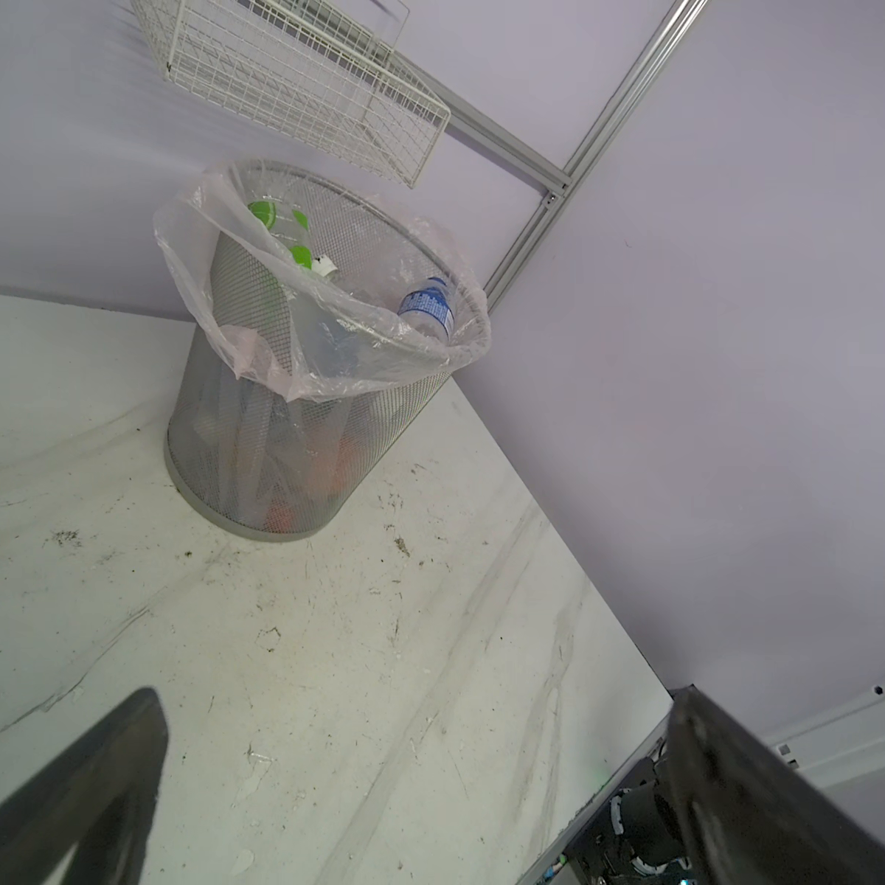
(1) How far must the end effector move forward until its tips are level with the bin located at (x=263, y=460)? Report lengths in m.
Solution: 0.332 m.
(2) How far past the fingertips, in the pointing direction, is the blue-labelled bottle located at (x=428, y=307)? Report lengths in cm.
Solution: 39.1 cm.
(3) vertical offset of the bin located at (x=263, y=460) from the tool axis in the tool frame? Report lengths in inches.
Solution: Down 5.2 in.
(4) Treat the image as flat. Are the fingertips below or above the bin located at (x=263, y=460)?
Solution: Below.
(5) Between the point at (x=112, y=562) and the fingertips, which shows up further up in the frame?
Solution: The point at (x=112, y=562).
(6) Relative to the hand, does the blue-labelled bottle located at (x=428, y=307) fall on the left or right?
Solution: Right.
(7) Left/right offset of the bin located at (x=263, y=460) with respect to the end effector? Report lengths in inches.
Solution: Left 5.4 in.
